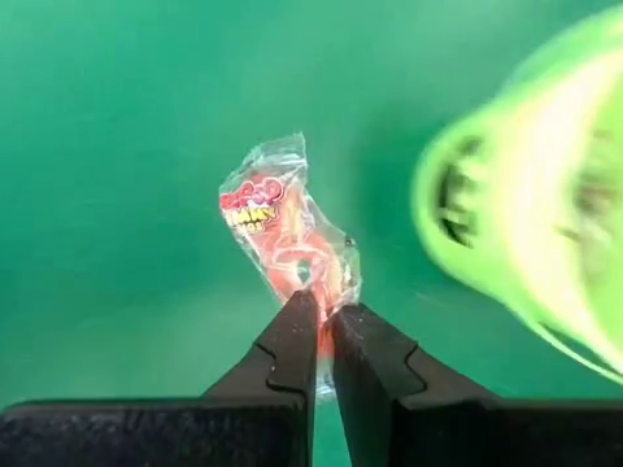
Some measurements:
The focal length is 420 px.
Compute the norm of the vector from the surface at (514, 184) to the surface at (545, 158). Measure in cm.
1.4
Compute the norm of the vector from the surface at (329, 51) to the surface at (604, 243). Measure in cm.
19.2
Compute the norm of the vector from the surface at (545, 126) to the surface at (226, 104). Measure in cm.
14.8
How far from the camera would you say the surface at (545, 126) is? Measure in cm.
15.3
